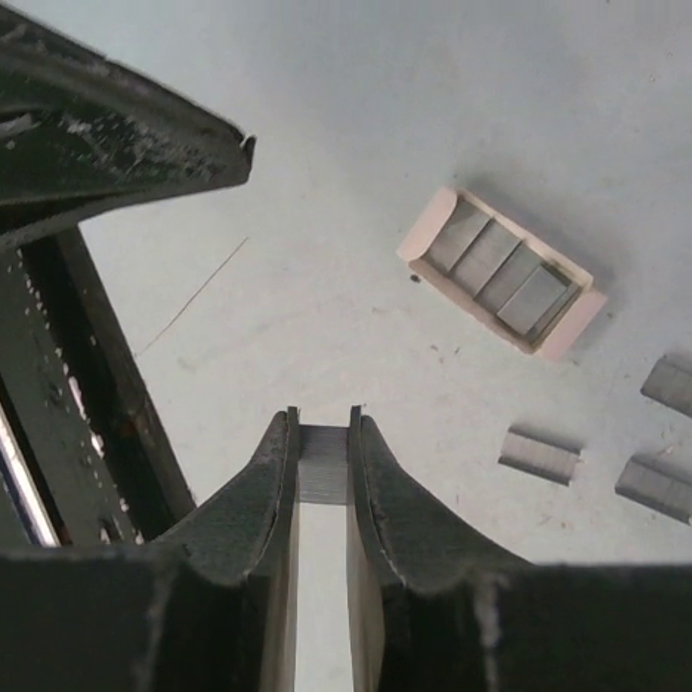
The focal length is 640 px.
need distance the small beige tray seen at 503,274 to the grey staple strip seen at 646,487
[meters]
Approximately 0.090 m.

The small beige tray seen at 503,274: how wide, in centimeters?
Close to 3.3 cm.

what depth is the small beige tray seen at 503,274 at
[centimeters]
Somewhere near 22.3 cm.

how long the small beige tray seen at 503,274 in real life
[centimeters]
6.6 cm.

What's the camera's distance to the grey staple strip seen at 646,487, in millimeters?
222 mm.

